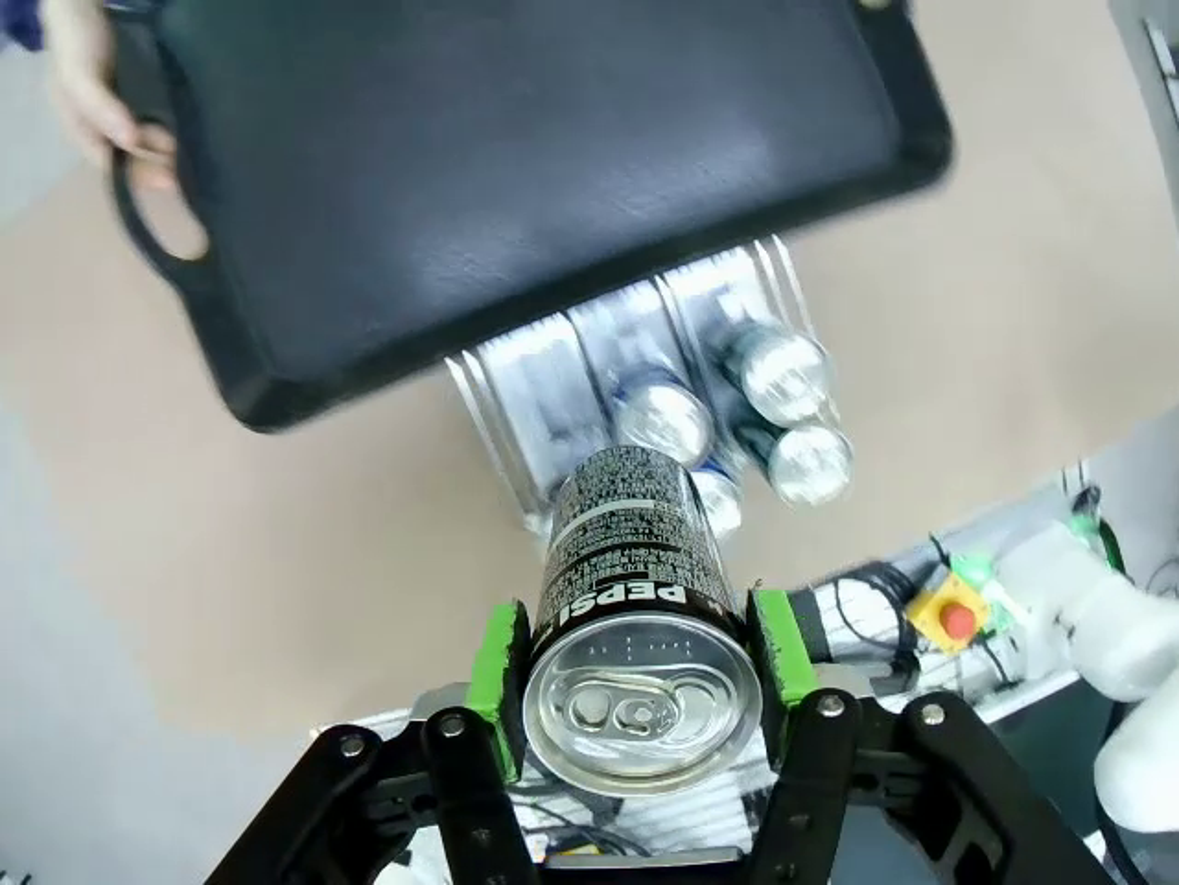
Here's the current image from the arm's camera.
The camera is 50.2 centimetres above the work surface.
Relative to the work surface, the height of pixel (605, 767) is 38.8 centimetres.
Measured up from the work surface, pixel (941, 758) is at 42.8 centimetres.
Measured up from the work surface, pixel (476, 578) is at 0.0 centimetres.
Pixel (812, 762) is 42.5 centimetres above the work surface.
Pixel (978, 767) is 43.3 centimetres above the work surface.
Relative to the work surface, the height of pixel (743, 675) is 38.9 centimetres.
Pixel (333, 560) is 0.0 centimetres above the work surface.
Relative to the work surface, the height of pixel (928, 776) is 42.7 centimetres.
